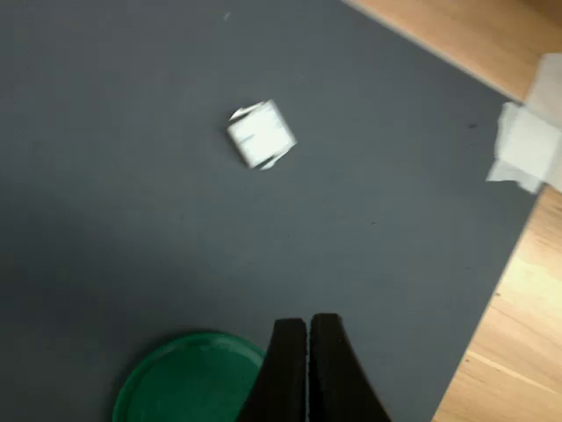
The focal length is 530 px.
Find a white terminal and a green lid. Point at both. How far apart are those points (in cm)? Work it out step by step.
White terminal: at (260, 134), depth ≈ 25.5 cm
Green lid: at (189, 377), depth ≈ 26.1 cm
Gap across the image ≈ 12.3 cm
Depth gap = 26.1 − 25.5 = 0.6 cm
Distance = √(gap across the image² + depth gap²) = √(12.3² + 0.6²) = 12.3 cm
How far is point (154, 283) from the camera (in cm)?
25.7
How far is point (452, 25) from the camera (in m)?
0.286
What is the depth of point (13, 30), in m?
0.238
